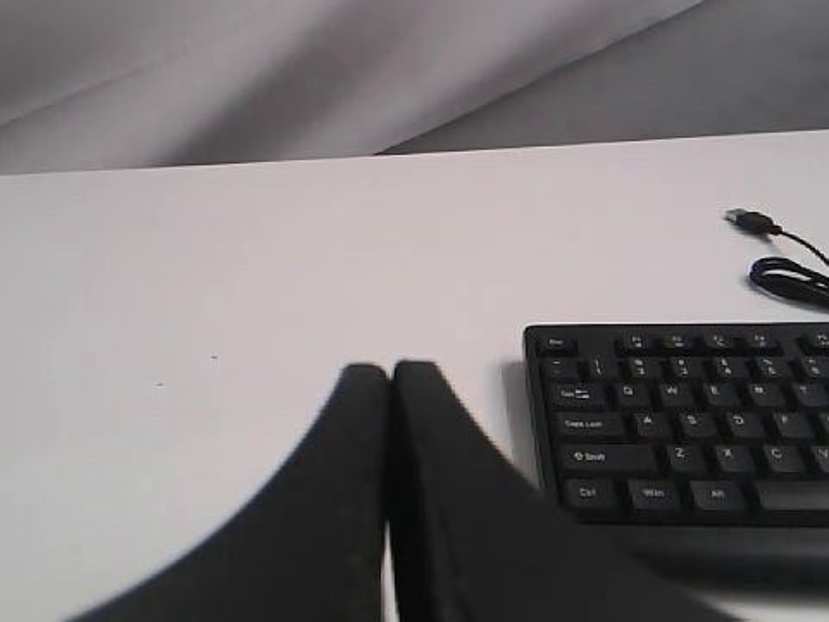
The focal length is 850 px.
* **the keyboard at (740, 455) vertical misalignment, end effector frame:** down: 5 inches
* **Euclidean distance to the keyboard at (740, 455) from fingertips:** 11 inches
